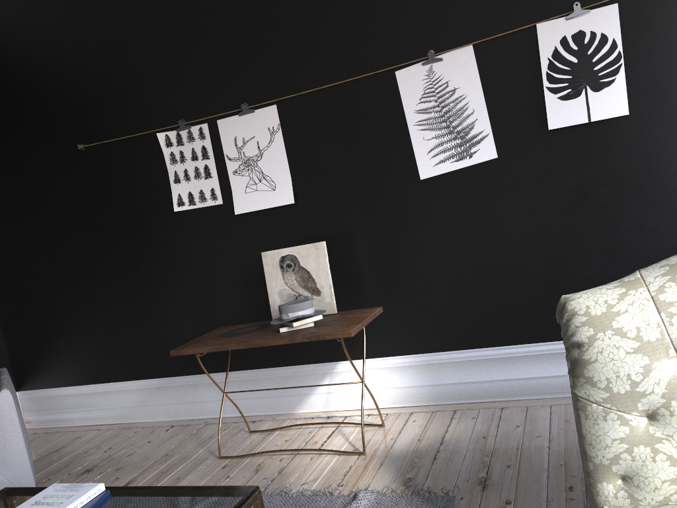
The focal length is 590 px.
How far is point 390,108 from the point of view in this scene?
11.6ft

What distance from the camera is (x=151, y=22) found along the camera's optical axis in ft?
13.2

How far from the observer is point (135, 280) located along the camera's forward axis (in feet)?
14.5

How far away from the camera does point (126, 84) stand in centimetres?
417

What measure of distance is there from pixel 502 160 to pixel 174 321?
2593 mm

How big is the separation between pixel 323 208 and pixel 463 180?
910 millimetres

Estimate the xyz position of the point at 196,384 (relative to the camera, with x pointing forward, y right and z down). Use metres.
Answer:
(4.36, -1.05, 0.88)

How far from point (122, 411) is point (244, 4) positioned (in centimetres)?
315

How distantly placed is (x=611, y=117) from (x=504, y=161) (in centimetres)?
59

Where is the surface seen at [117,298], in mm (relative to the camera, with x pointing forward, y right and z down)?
(4511, -1702, 253)

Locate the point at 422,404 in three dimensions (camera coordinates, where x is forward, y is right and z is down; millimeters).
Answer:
(3731, 536, 883)

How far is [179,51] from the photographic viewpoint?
3.97m

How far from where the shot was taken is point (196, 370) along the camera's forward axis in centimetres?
436

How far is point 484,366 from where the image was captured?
357 centimetres

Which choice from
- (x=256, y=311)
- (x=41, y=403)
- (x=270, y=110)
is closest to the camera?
(x=270, y=110)

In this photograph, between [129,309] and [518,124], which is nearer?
[518,124]

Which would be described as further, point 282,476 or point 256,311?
point 256,311

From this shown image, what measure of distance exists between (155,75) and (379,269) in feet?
6.78

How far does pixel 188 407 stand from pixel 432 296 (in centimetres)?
206

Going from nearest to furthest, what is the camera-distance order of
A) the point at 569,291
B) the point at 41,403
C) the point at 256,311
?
1. the point at 569,291
2. the point at 256,311
3. the point at 41,403

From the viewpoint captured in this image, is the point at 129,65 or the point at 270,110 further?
the point at 129,65

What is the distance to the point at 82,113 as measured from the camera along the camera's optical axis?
4.34 metres

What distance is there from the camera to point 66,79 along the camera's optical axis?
4343 millimetres
